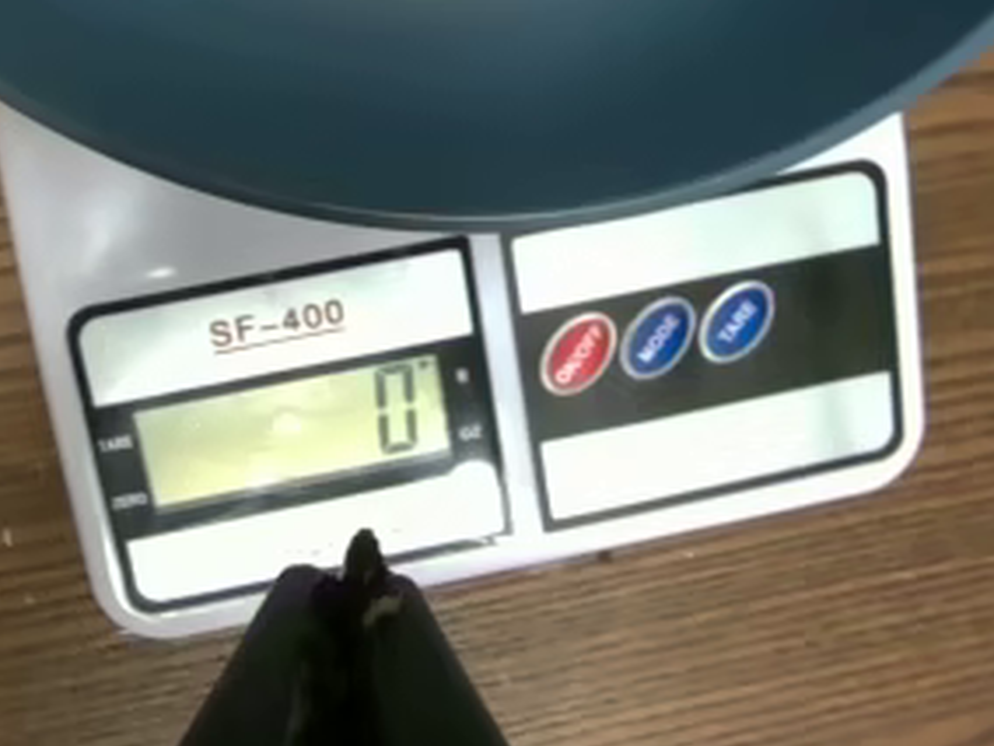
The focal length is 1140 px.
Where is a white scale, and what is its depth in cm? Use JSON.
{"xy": [523, 397], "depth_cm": 19.8}
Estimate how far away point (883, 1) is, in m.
0.128
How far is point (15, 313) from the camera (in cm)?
20.7
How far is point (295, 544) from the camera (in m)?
0.198
